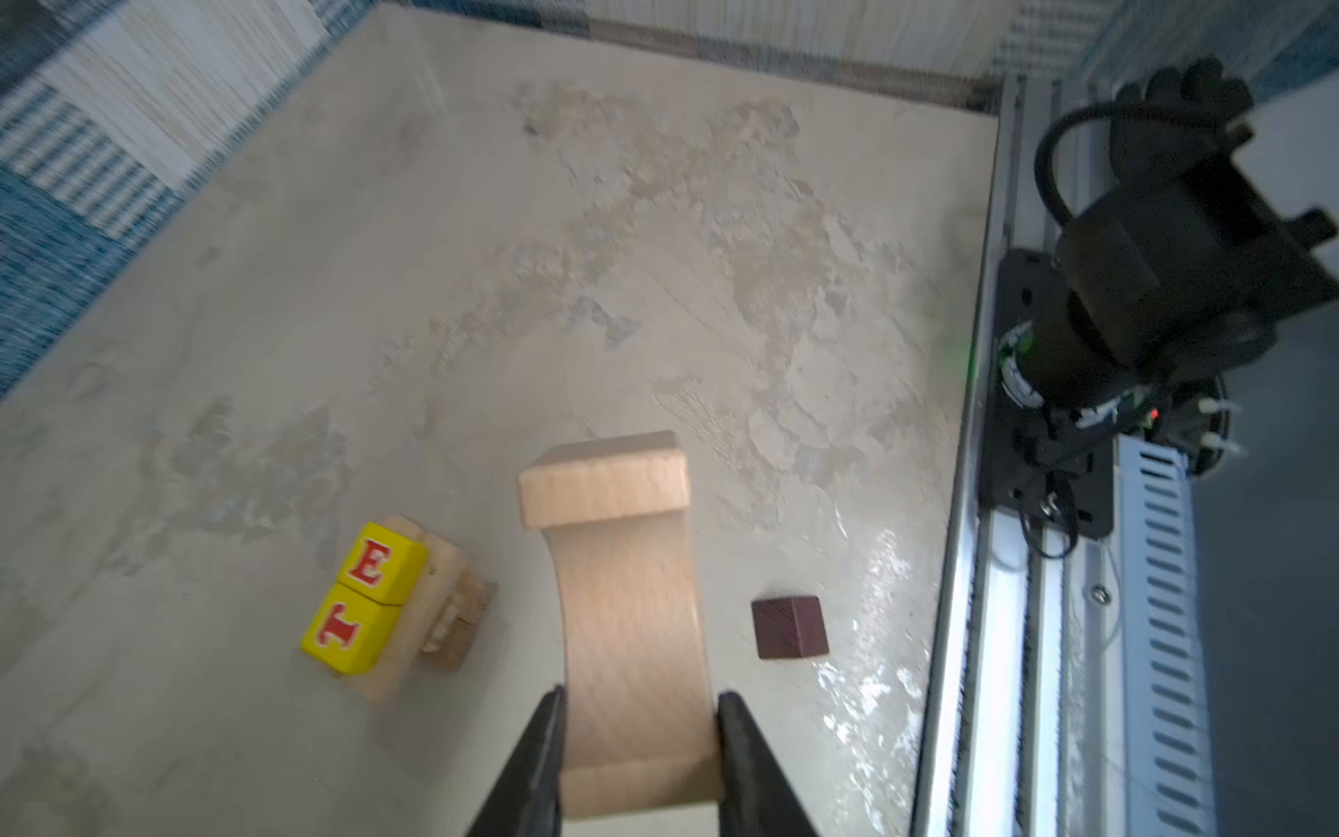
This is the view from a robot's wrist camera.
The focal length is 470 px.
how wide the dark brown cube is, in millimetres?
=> 40 millimeters
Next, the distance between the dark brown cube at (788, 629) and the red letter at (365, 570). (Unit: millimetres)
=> 223 millimeters
